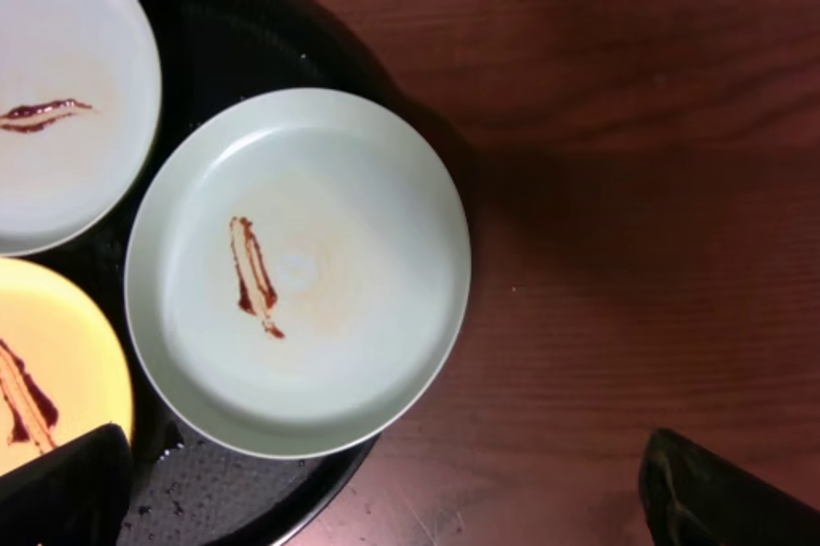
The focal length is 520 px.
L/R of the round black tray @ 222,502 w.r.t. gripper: left
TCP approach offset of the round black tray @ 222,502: 0.13 m
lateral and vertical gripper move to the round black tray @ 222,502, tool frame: 0.08 m left, then 0.15 m down
